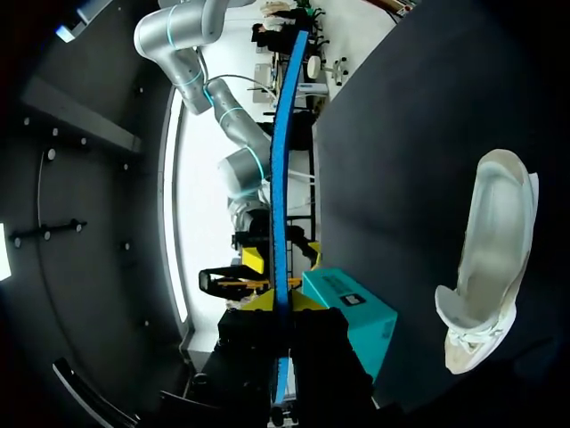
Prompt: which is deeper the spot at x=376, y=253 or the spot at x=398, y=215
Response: It's the spot at x=376, y=253.

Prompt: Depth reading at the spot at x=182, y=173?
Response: It's roughly 2.92 m from the lens.

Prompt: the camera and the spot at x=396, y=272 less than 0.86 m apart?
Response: Yes

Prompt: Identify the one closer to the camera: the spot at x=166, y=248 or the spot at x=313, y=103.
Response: The spot at x=166, y=248 is nearer.

